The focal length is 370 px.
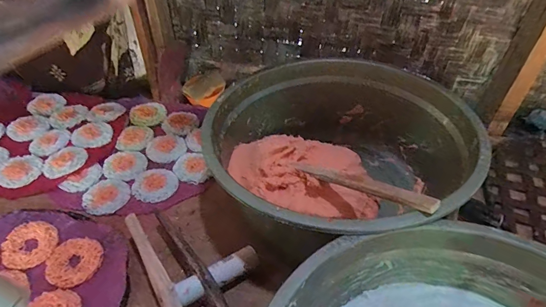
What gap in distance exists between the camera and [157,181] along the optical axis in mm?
698

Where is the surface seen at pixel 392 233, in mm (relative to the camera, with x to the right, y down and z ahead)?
(138, 92, 425)

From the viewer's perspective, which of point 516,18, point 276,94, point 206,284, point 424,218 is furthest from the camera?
point 516,18

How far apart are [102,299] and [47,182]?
28.7cm

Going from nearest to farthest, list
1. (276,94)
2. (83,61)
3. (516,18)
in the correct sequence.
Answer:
(276,94) → (516,18) → (83,61)

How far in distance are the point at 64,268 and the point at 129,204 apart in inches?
5.73

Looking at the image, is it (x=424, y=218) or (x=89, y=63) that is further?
(x=89, y=63)

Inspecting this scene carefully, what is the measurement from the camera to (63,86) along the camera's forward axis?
0.956m

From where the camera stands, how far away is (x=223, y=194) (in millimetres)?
669

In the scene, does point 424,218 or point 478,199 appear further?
point 478,199

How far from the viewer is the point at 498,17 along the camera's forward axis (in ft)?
2.665

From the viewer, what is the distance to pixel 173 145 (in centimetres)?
76.9

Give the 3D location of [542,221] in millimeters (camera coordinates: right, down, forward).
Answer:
(462, 116, 633)

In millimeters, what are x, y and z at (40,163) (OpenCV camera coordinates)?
(-446, 19, 710)

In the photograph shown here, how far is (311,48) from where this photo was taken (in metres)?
0.949

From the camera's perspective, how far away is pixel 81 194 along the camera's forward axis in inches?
26.61

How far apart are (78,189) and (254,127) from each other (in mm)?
346

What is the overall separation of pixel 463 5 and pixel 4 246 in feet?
3.237

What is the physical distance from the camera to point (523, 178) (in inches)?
27.99

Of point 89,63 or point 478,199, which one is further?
point 89,63

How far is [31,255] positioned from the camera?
22.31 inches

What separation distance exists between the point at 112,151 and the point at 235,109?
0.943 ft

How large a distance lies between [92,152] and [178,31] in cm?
40.0
